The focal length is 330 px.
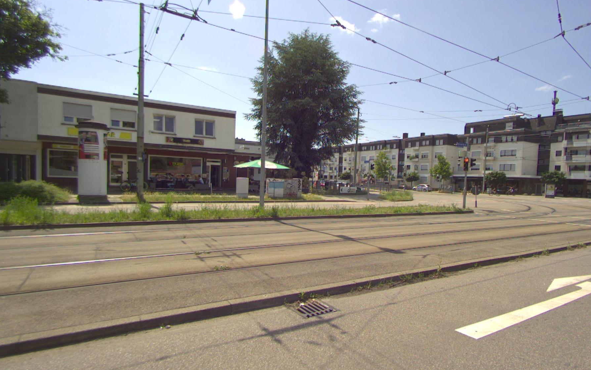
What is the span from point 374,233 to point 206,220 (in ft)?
16.7

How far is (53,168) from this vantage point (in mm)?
24143

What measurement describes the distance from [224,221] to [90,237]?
3.89 m

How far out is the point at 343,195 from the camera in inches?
1108

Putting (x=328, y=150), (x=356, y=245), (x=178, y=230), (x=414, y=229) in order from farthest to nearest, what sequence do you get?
(x=328, y=150) → (x=414, y=229) → (x=178, y=230) → (x=356, y=245)

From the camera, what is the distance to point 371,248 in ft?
23.2

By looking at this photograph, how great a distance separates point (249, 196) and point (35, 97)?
15563 mm

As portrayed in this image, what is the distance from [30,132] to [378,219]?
2329cm

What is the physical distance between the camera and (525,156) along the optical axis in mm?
65692

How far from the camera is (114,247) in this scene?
6.24 metres

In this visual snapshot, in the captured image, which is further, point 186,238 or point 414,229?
point 414,229

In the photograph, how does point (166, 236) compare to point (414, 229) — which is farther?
point (414, 229)

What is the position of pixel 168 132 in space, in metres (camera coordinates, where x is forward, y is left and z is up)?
(26.33, 10.19, 4.05)

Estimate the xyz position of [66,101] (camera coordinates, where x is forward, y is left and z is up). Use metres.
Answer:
(22.85, 16.00, 5.60)

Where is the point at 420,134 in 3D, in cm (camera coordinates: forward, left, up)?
(7932, -3016, 1160)

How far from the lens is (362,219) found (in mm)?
12030

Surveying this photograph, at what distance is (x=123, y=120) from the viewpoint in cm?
2773

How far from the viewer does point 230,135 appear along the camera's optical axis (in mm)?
29015

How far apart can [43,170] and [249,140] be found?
31.7 metres

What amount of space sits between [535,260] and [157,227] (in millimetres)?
9017

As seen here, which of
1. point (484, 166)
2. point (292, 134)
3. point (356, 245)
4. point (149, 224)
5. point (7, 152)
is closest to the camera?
point (356, 245)

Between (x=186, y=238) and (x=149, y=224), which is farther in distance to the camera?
(x=149, y=224)

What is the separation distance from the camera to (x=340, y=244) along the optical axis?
735 cm
